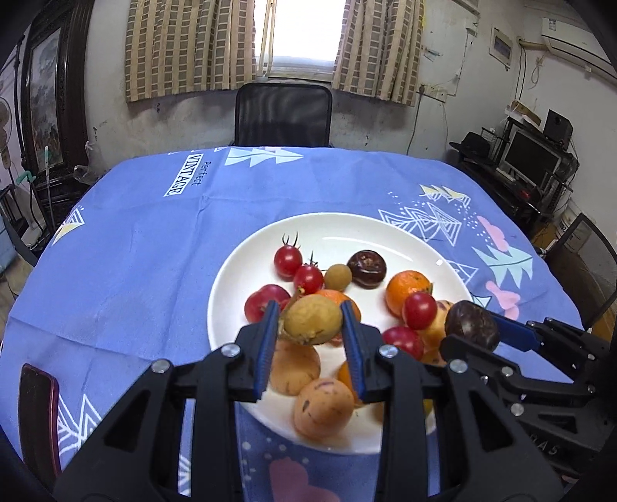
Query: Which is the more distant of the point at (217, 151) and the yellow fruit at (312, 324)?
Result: point at (217, 151)
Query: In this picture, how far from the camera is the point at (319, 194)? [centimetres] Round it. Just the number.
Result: 38
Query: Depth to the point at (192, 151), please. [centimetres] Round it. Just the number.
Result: 47
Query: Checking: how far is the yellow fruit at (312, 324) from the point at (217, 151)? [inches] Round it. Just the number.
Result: 19
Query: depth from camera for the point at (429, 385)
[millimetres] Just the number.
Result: 62
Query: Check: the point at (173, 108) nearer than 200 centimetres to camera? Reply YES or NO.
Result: YES
